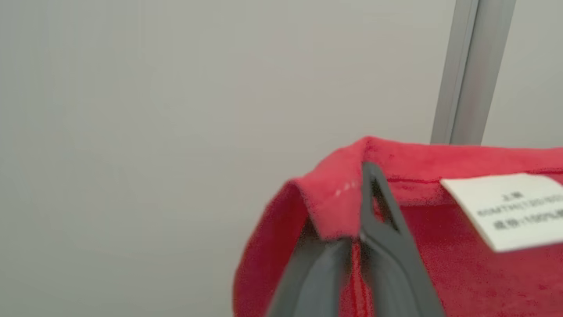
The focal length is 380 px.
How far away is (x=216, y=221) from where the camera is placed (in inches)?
17.39

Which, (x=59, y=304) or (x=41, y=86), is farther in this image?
(x=59, y=304)

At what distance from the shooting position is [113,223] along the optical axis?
417mm

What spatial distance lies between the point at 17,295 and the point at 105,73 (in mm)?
244

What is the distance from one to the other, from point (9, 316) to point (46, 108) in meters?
0.228

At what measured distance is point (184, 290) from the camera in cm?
47.3

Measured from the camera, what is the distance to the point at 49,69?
1.127 feet

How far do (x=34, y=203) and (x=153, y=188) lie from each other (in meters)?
0.099

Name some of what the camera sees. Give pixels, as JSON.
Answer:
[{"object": "white care label", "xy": [521, 212]}]

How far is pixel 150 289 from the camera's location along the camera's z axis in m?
0.461

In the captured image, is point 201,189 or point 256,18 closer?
point 256,18

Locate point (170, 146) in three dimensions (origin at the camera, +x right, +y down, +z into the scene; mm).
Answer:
(-103, -11, 394)

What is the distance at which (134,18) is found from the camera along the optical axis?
0.338m

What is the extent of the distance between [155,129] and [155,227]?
0.109 m

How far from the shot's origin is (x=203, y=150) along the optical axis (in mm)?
401

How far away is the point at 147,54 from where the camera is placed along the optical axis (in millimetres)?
353

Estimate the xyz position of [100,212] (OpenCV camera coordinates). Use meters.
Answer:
(-0.170, 0.052, 0.408)
